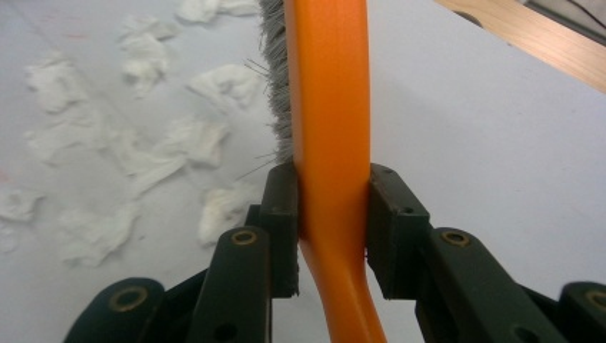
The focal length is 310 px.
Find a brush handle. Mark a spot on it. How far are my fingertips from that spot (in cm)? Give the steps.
Where the fingertips would meet: pixel (327, 189), depth ≈ 11.2 cm
Brush handle: pixel (332, 142), depth ≈ 8.9 cm
Ahead = object depth − fingertip depth = 8.9 − 11.2 = -2.3 cm
Right of the fingertips ≈ 0.0 cm
Down from the fingertips ≈ -1.5 cm
Total distance = √(ahead² + right² + down²) = √((-2.3)² + 0.0² + (-1.5)²) = 2.7 cm
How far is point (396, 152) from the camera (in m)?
0.24
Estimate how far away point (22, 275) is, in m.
0.19
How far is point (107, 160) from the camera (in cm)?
22.3
